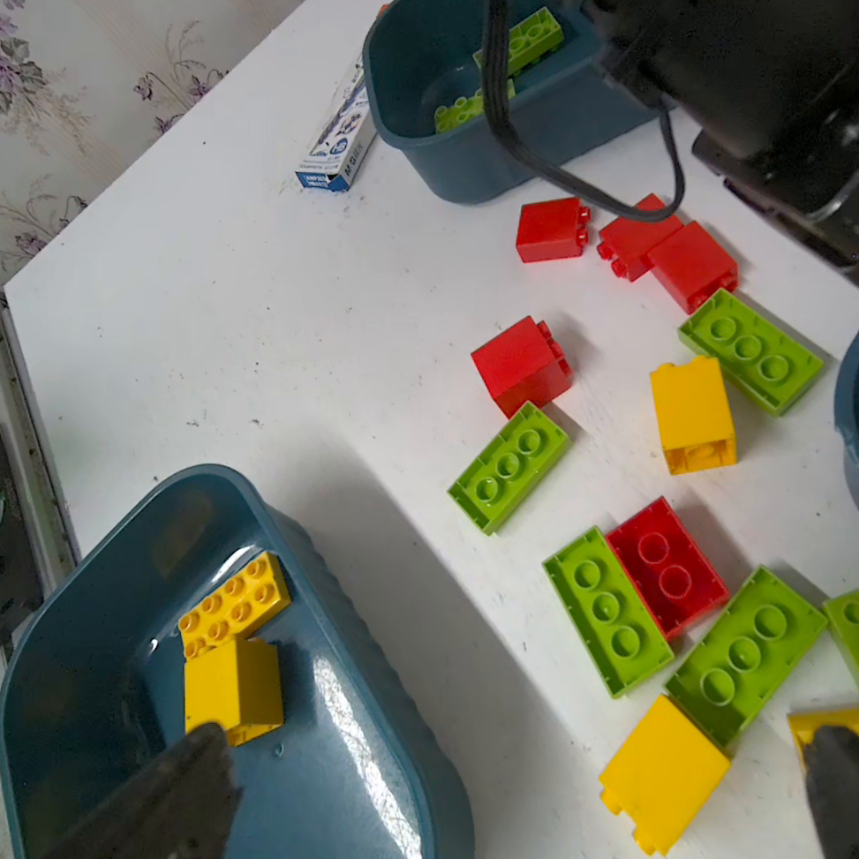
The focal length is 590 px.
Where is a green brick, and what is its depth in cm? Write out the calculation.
Pixel: (764, 360)
Endpoints: (701, 307), (802, 393)
Apparent span = sqrt((802 - 701)^2 + (393 - 307)^2) = 133 px
Physical span ≈ 6.6 cm
Depth = focal length * physical span / apparent span = 590 * 6.6 / 133 = 29.3 cm
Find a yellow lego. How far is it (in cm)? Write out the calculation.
Pixel: (664, 772)
Endpoints: (631, 818), (697, 728)
Apparent span = sqrt((697 - 631)^2 + (818 - 728)^2) = 112 px
Physical span ≈ 3.8 cm
Depth = focal length * physical span / apparent span = 590 * 3.8 / 112 = 20.0 cm
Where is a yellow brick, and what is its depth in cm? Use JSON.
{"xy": [234, 698], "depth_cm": 28.4}
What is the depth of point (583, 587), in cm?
27.2
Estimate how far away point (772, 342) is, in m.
0.29
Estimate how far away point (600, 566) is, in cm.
27.6
